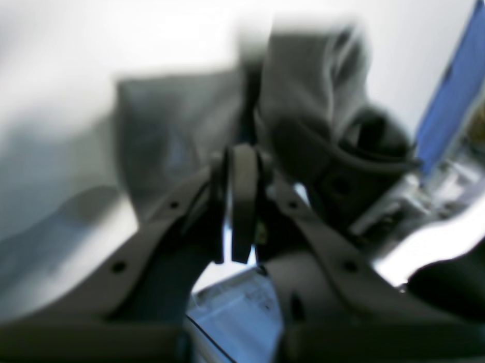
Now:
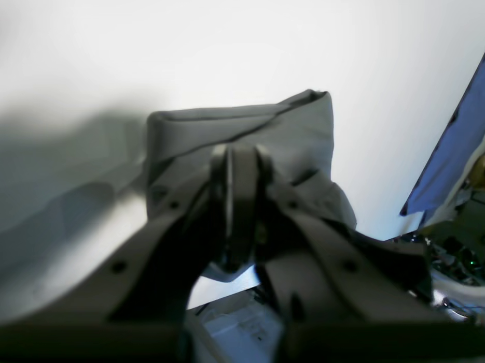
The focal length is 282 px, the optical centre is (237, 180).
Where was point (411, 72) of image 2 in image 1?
[391, 25]
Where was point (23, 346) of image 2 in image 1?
on the gripper
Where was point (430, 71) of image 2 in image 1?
[414, 22]
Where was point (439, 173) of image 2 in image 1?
[432, 132]
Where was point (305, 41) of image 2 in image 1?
[254, 0]
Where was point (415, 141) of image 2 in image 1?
[403, 101]
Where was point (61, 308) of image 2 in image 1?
on the gripper
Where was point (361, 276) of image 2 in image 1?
on the gripper
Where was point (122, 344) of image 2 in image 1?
on the gripper
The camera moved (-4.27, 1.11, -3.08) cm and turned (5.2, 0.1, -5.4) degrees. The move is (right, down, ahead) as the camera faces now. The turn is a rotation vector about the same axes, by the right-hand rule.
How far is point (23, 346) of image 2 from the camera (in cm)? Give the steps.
In image 1: it moves with the camera, so can't triangulate
Depth by eye ~ 4.0 cm
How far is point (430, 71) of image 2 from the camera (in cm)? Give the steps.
In image 1: (414, 22)
Lens distortion: small
Without the rotation = (414, 22) rotated by (-5.2, -0.1, 5.4) degrees = (418, 70)
Shift in x = 418 - 430 = -12 px
Pixels from centre = 418 - 237 = 181 px
Depth = (focal length * move right - pixels from centre * move ahead) / shift = (282 * (-4.27) - 181 * (-3.08)) / (-12) = (-1204.14 - (-557.48)) / (-12) = -646.66 / (-12) = 53.9 cm
